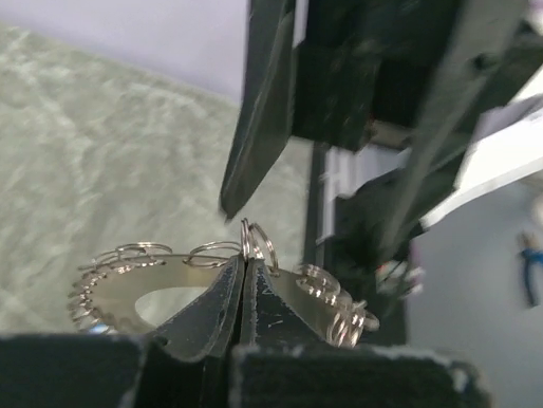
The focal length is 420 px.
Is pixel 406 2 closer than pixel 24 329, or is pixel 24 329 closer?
pixel 406 2

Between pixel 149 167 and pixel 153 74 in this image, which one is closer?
pixel 149 167

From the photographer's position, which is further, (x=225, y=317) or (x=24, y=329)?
(x=24, y=329)

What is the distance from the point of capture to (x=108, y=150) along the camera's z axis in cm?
56.3

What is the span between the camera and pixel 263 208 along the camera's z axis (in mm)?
595

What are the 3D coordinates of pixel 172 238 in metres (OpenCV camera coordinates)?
(-0.124, 0.043, 0.517)

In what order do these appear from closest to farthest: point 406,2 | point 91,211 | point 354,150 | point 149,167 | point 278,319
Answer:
point 278,319 < point 406,2 < point 354,150 < point 91,211 < point 149,167

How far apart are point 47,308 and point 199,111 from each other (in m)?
0.38

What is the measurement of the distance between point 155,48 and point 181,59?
0.04m

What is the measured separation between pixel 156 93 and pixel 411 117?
0.54 metres

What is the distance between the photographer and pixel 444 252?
2.177ft

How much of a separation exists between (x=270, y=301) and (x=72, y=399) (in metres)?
0.07

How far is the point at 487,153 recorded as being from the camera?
442 millimetres

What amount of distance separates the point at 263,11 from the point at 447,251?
0.60m

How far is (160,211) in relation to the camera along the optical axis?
53.4cm

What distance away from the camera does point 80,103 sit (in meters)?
0.59

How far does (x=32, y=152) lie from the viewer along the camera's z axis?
0.52 m

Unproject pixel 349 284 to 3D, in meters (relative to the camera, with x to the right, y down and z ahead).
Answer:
(0.104, 0.108, 0.553)

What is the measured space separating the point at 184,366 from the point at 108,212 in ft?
1.66

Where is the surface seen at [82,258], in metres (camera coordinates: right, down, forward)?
(-0.215, 0.062, 0.465)

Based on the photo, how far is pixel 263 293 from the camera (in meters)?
0.10

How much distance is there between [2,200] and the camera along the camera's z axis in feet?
1.55

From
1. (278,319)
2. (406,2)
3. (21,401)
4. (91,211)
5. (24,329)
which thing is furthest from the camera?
(91,211)
